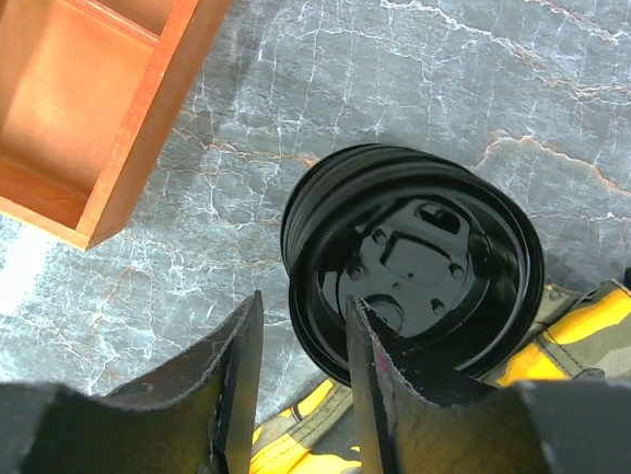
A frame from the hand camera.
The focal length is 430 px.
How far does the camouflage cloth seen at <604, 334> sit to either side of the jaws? 13.8 cm right to line up with the camouflage cloth seen at <604, 334>.
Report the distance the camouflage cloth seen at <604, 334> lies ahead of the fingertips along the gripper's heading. 1.5 cm forward.
